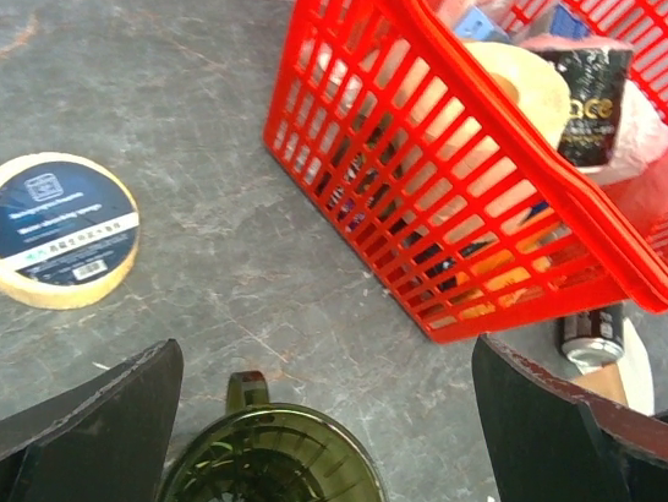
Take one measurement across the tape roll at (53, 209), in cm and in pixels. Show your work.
True span ≈ 11.1 cm
Opposite edges: (44, 308), (57, 153)
Span in pixels = √((57 − 44)² + (308 − 153)²) = 156 px
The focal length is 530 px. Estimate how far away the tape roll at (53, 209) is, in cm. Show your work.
Depth = focal length × true span / span in pixels = 530 × 11.1 / 156 = 37.7 cm
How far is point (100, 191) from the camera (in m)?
0.38
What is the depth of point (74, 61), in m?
0.45
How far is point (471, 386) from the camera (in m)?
0.49
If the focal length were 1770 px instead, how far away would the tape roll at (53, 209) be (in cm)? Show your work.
Depth = focal length × true span / span in pixels = 1770 × 11.1 / 156 = 125.9 cm
